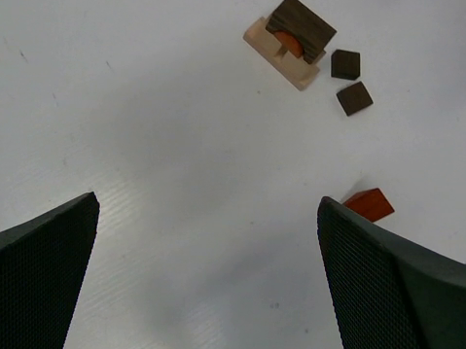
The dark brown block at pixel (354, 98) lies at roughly 42.5 centimeters from the camera.
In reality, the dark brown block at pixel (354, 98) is 3.2 centimeters wide.
